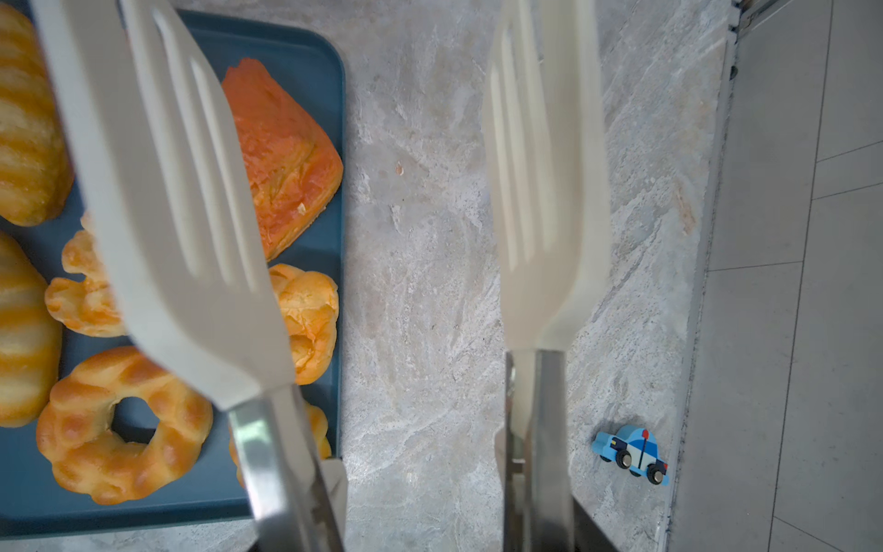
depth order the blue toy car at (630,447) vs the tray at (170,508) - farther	the blue toy car
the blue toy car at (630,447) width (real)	4.4 centimeters
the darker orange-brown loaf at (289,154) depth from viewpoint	22.8 centimeters
